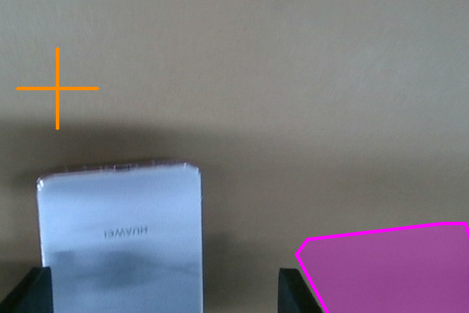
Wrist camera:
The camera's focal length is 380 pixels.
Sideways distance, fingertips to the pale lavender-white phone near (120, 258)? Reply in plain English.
From here, 0.020 metres to the left.

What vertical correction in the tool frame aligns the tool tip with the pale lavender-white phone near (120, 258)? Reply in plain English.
Offset is 0.008 metres up.

